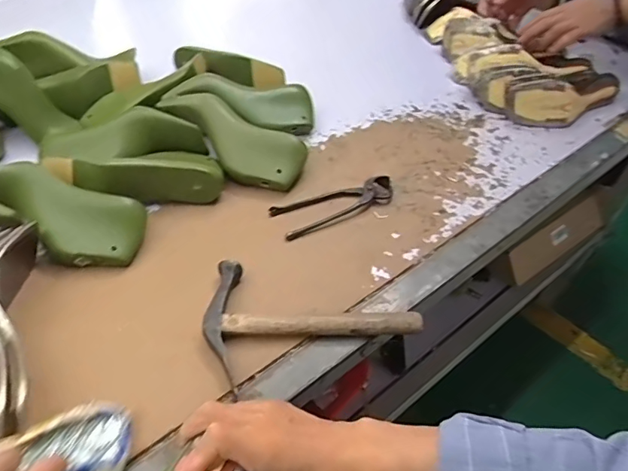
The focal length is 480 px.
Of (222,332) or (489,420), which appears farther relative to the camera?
(222,332)

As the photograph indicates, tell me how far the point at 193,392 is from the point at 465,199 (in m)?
0.42

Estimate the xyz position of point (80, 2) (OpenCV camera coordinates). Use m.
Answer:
(-0.704, -0.701, 1.417)

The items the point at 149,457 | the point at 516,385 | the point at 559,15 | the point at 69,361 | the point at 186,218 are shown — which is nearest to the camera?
the point at 149,457

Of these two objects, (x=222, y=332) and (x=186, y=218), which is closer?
(x=222, y=332)

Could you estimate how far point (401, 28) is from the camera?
1.09 metres

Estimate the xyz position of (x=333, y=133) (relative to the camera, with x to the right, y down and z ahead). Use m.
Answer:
(0.030, -0.161, 0.768)

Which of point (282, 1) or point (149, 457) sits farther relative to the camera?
point (282, 1)

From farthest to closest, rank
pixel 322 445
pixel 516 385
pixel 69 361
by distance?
pixel 516 385
pixel 69 361
pixel 322 445

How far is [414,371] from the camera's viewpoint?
902mm

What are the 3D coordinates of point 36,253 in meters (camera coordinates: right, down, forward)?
(-0.331, 0.021, 0.558)

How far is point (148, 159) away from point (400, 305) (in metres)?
0.36

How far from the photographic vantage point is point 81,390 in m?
0.46

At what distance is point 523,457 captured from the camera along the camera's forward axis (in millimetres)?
356

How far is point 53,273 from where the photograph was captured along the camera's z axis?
0.55 metres

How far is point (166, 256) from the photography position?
0.58 metres

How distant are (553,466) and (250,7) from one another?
1420mm

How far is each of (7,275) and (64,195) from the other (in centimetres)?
11.0

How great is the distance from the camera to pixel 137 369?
0.48 meters

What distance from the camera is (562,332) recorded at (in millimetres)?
1318

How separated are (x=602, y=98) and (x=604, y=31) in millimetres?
149

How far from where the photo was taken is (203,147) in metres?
0.68

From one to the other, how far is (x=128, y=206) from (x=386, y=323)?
331 millimetres
